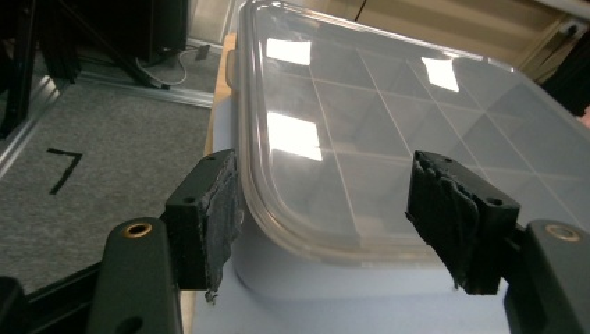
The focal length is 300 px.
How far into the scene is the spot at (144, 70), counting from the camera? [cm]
around 127.2 centimetres
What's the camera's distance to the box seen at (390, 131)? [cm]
around 23.3 centimetres
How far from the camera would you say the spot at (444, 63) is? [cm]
around 33.3 centimetres
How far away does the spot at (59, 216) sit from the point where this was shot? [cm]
around 83.1 centimetres
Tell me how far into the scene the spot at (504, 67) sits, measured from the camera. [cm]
around 34.0 centimetres
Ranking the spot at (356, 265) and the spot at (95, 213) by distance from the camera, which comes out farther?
the spot at (95, 213)
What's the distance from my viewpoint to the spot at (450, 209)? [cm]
around 8.1 centimetres
